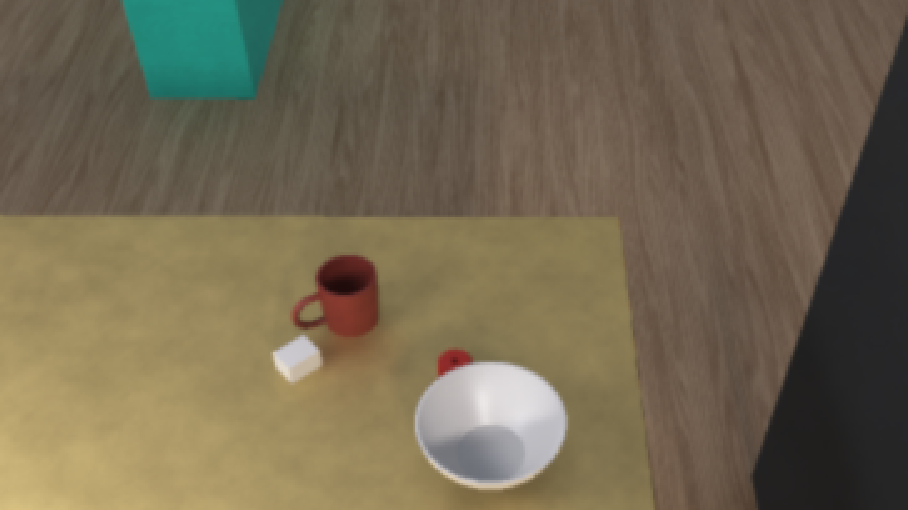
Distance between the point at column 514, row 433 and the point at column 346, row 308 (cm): 26.2 centimeters
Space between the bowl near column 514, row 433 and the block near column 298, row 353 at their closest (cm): 17.1 centimeters
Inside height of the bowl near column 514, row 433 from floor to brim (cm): 6.2 centimeters
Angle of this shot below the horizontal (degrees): 44 deg
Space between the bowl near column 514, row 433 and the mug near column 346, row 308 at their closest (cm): 16.0 centimeters
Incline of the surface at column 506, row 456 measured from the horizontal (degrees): 1 deg
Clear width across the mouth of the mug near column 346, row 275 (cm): 6.8 centimeters
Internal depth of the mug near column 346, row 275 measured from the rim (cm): 7.2 centimeters
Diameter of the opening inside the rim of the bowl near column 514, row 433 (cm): 16.3 centimeters
